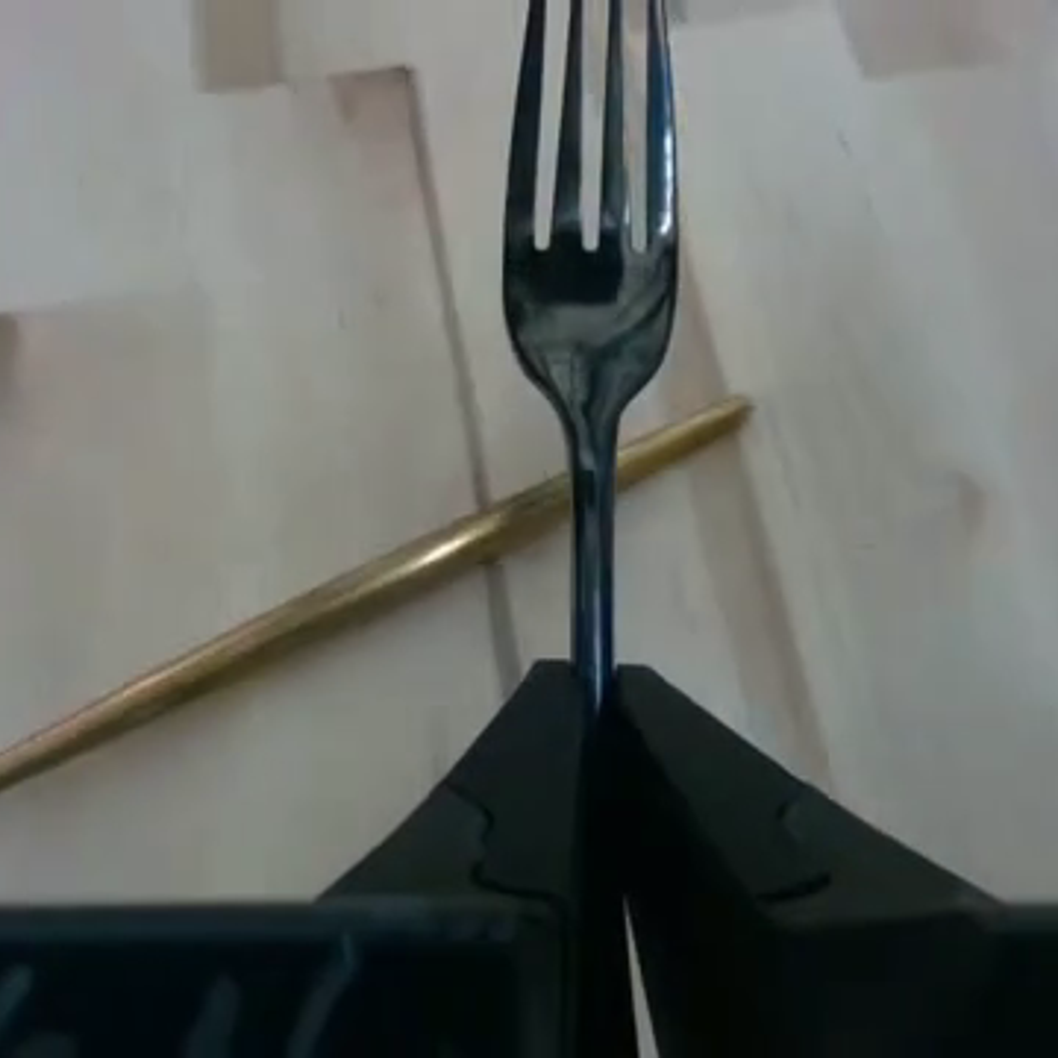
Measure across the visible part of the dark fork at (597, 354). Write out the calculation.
Physical span ≈ 1.7 cm
Edge pixels: (518, 354), (662, 354)
Span in the image = 662 − 518 = 144 px
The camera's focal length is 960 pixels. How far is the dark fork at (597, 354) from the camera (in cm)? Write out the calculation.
Distance = focal length × physical span / span in the image = 960 × 1.7 / 144 = 11.3 cm
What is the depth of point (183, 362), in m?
0.17
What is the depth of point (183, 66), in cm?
19.0
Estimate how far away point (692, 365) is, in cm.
16.6
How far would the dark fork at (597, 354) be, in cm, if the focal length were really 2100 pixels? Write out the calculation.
Distance = focal length × physical span / span in the image = 2100 × 1.7 / 144 = 24.8 cm
